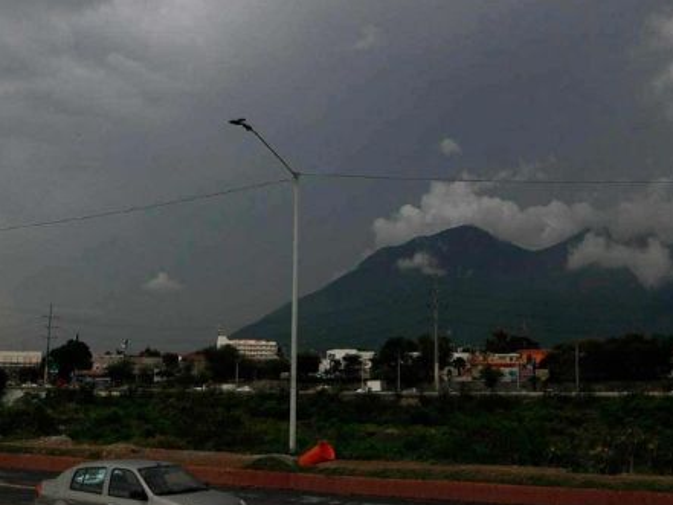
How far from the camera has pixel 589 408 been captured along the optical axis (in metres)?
73.4

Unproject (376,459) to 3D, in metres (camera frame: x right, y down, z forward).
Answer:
(1.28, 6.54, 26.33)

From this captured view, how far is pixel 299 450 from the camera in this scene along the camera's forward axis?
30490mm

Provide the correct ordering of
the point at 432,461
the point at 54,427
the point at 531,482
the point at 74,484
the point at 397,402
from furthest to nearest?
the point at 397,402 → the point at 54,427 → the point at 432,461 → the point at 531,482 → the point at 74,484

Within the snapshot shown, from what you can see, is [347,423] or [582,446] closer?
[582,446]

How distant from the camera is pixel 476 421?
56261 mm

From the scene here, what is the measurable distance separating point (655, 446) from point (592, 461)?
2300 millimetres

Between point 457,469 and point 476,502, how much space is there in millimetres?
3240

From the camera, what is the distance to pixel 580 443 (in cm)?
2771

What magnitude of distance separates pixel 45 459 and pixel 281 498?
33.3ft

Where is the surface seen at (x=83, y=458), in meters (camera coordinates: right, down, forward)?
(-8.10, 6.62, 27.30)

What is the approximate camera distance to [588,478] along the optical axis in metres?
20.2

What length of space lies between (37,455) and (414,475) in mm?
13025

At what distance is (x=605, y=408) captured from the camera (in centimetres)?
7030

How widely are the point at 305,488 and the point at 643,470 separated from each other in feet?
31.0

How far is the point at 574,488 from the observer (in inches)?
735

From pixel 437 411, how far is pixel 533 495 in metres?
49.2

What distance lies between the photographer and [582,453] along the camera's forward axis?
2438cm

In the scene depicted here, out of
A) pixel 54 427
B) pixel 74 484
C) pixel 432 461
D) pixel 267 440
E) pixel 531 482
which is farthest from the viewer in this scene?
pixel 54 427

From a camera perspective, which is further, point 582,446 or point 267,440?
point 267,440

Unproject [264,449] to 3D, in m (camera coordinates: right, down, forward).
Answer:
(-2.65, 7.38, 31.51)

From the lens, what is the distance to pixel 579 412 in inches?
2680

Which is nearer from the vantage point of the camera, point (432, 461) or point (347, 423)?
point (432, 461)
